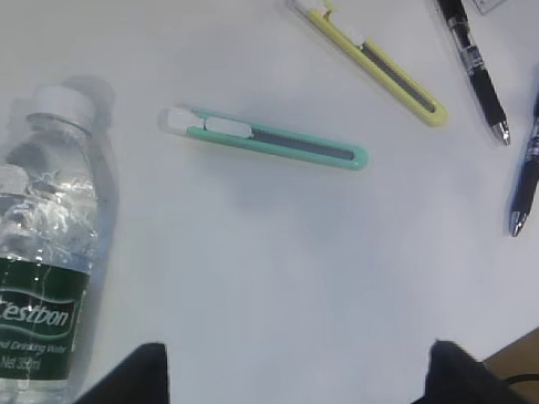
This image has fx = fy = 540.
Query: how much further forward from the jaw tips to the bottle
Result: That'd be 12.8 cm.
